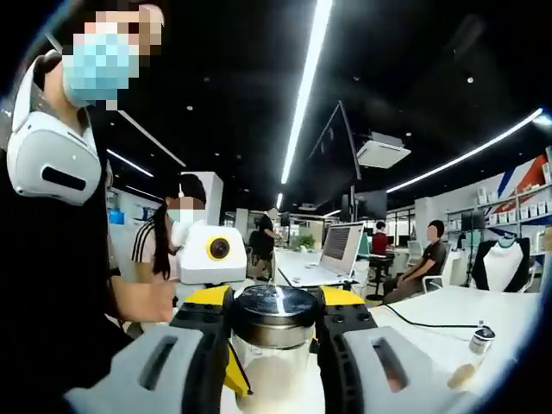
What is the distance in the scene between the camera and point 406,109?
6.579 ft

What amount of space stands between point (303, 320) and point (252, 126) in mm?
3474

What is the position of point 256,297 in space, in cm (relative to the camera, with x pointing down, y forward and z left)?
(5.5, 10.1, 1.0)

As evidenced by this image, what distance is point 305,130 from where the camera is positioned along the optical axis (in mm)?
3166

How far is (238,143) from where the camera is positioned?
12.483 feet

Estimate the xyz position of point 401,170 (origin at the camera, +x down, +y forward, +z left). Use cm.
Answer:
(-92.3, 374.7, -326.9)

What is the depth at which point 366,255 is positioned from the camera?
67.17 inches

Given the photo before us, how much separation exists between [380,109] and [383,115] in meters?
0.141

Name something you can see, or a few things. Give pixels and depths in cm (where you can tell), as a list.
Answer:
- small bottle (477, 341)
- laptop (335, 250): 87.5 cm
- cable (450, 326)

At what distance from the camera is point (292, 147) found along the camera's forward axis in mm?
3150

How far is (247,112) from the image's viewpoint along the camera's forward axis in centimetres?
277.6

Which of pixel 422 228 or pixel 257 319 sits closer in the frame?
pixel 257 319

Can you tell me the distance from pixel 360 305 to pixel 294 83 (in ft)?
8.674

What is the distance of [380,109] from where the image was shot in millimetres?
2213

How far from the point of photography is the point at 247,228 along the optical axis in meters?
5.995

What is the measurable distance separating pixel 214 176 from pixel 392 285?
16.246 ft

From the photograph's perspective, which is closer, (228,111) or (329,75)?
(329,75)

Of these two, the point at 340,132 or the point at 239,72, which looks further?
the point at 239,72
